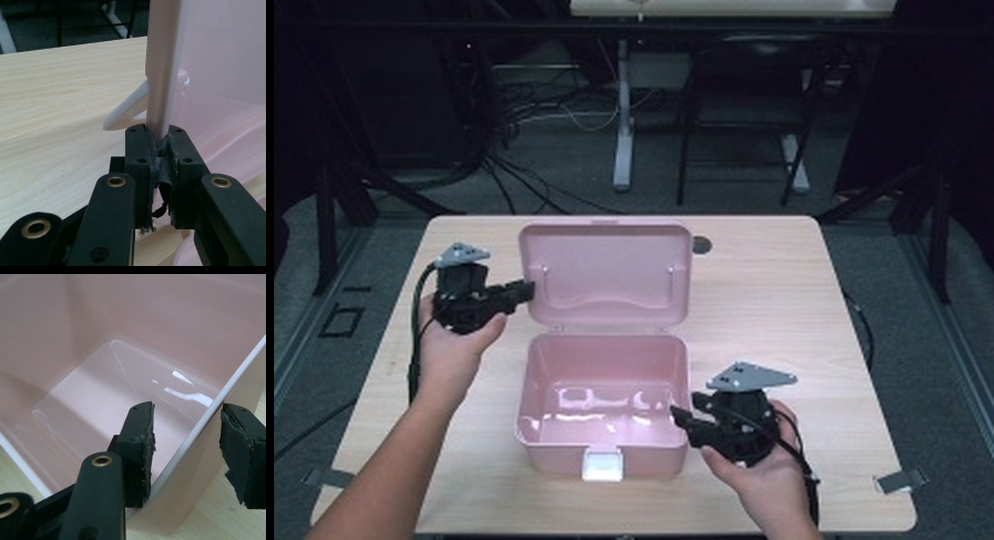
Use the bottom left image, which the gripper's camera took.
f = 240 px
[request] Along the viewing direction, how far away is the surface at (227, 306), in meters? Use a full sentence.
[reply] Looking through the camera, the surface at (227, 306) is about 0.165 meters away.
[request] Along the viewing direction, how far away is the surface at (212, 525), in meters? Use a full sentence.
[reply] Looking through the camera, the surface at (212, 525) is about 0.180 meters away.
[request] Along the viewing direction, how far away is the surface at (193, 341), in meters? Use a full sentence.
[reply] Looking through the camera, the surface at (193, 341) is about 0.223 meters away.
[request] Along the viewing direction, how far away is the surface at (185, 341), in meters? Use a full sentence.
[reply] Looking through the camera, the surface at (185, 341) is about 0.231 meters away.
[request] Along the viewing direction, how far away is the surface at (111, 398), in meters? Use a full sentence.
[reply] Looking through the camera, the surface at (111, 398) is about 0.270 meters away.
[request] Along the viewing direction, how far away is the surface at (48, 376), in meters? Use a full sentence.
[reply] Looking through the camera, the surface at (48, 376) is about 0.282 meters away.
